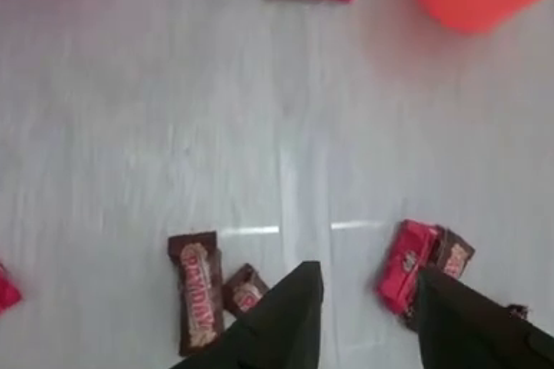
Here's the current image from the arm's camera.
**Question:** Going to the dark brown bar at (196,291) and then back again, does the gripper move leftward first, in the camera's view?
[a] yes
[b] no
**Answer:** a

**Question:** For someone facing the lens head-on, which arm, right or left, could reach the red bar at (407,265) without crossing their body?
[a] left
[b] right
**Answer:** a

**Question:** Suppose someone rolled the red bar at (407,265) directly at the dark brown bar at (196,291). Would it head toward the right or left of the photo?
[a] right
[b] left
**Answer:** b

